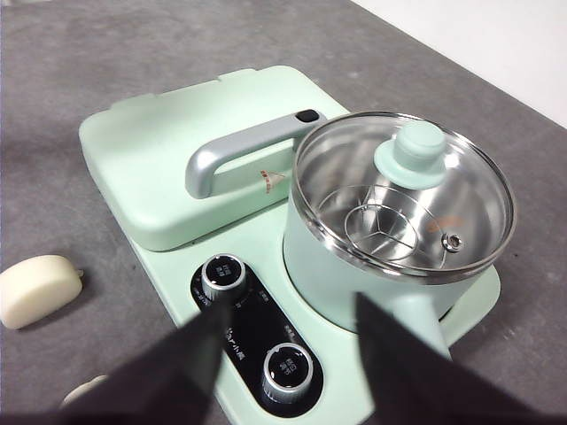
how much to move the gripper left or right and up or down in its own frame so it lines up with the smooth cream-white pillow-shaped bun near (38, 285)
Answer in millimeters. left by 199 mm, then down by 97 mm
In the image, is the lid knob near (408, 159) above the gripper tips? yes
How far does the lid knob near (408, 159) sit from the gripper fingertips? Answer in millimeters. 161 mm
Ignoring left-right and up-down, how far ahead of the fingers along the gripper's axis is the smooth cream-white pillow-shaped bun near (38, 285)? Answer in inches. 6.7 in
